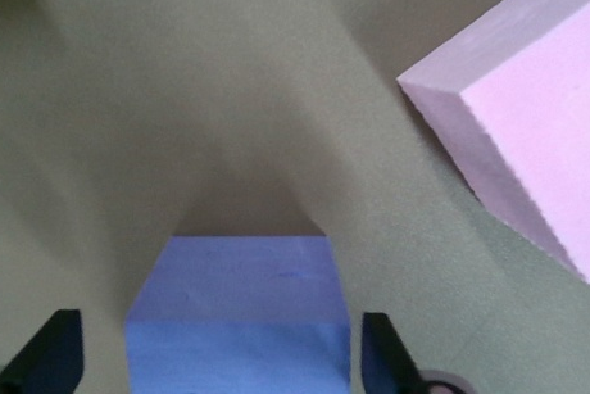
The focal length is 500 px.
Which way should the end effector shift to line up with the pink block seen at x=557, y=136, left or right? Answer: Confirmed: right.
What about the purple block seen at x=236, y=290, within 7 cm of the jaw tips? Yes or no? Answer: yes
